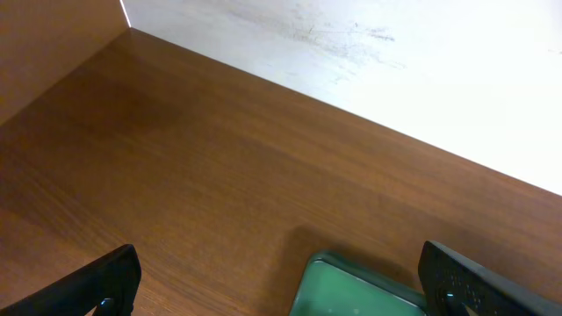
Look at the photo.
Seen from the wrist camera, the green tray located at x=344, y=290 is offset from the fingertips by 86 mm right.
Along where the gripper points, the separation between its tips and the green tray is 200 mm.
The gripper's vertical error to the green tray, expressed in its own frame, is 261 mm down.
